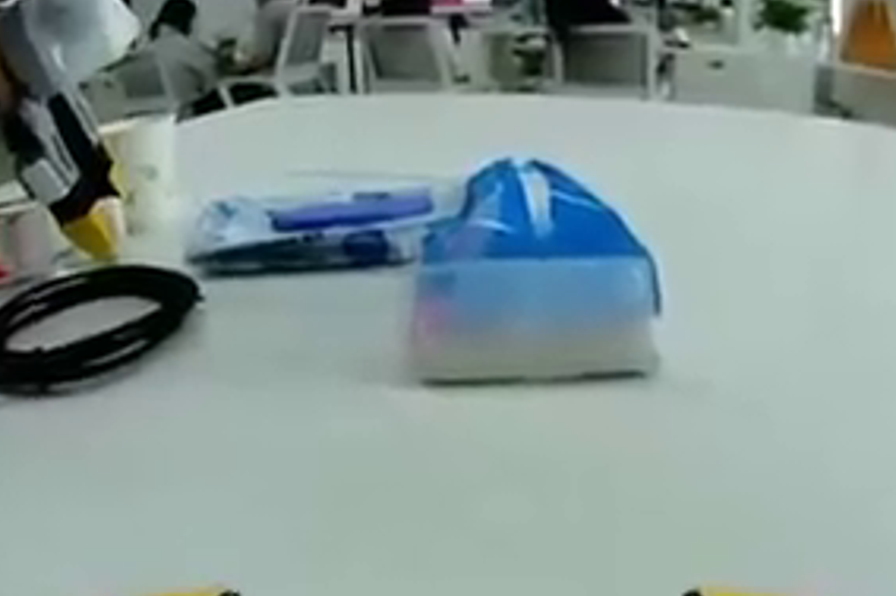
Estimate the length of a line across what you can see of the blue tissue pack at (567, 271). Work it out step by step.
Real span ≈ 9.9 cm
Endpoints: (418, 271), (657, 271)
Span in the image = 657 - 418 = 239 px
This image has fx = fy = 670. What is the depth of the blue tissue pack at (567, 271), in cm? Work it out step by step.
Distance from the camera = focal length × real span / span in the image = 670 × 9.9 / 239 = 27.8 cm
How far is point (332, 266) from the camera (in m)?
0.42
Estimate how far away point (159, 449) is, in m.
0.24
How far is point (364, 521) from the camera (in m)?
0.20
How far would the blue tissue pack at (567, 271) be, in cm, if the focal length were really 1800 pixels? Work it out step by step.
Distance from the camera = focal length × real span / span in the image = 1800 × 9.9 / 239 = 74.6 cm
